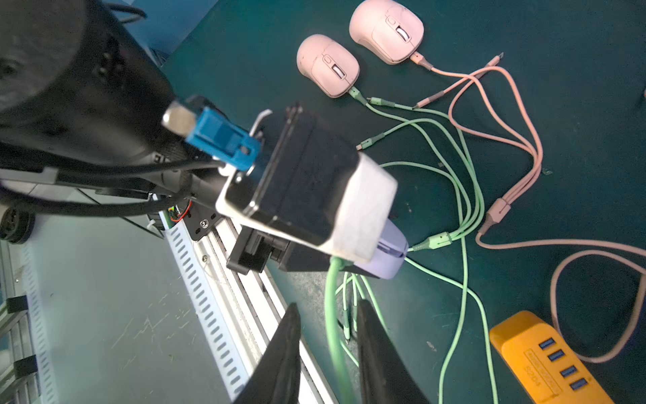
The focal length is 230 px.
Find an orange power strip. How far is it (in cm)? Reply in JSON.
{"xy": [555, 377], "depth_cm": 19.4}
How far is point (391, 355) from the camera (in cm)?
6.6
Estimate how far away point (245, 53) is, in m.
0.41
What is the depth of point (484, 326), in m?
0.24
